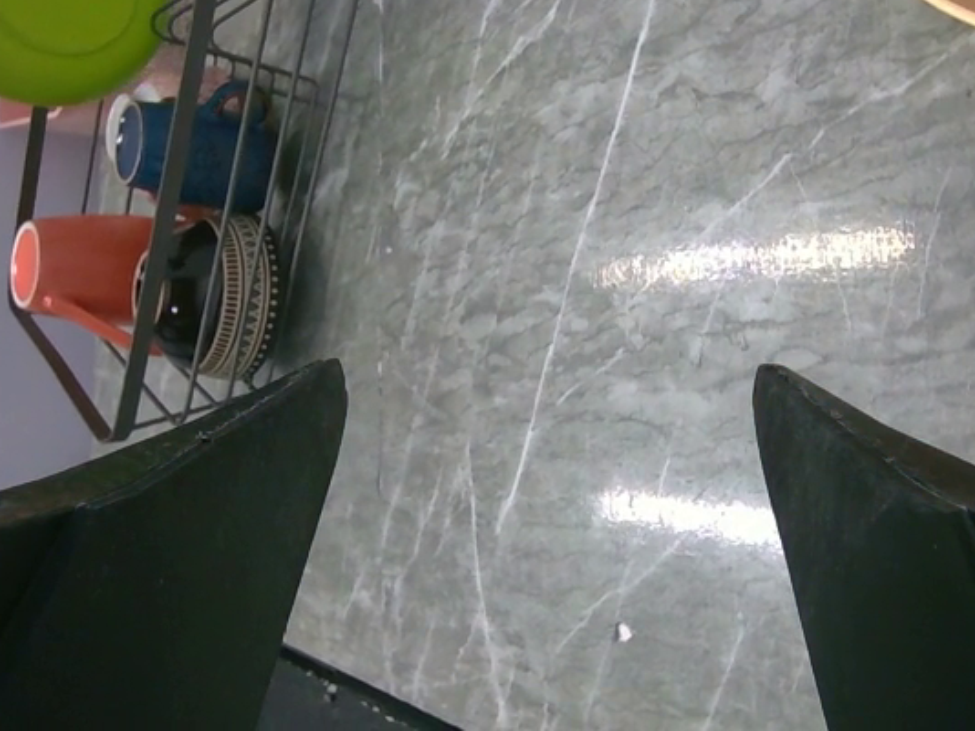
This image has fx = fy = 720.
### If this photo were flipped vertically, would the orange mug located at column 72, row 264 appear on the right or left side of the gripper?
left

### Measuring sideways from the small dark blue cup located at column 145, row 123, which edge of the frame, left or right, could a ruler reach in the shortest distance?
left

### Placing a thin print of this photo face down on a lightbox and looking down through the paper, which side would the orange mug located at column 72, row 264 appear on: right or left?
right

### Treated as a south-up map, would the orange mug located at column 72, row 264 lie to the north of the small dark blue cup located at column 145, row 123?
yes

